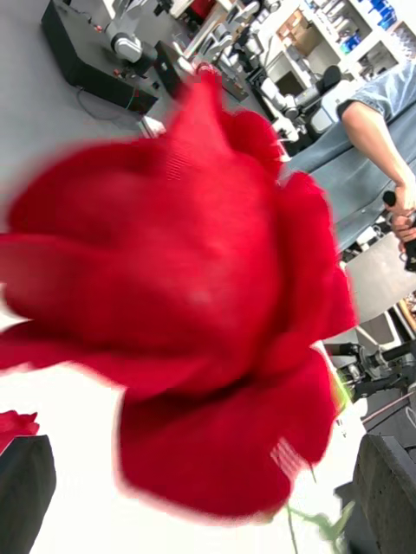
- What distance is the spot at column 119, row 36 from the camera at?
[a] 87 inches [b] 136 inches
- a
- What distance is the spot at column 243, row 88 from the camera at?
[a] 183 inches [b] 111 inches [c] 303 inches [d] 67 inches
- a
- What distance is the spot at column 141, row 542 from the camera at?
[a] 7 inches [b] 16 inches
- b
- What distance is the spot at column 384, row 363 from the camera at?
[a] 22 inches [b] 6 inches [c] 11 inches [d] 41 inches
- d
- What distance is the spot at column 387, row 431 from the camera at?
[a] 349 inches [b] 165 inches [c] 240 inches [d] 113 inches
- d
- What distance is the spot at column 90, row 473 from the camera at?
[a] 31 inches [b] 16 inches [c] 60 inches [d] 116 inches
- b
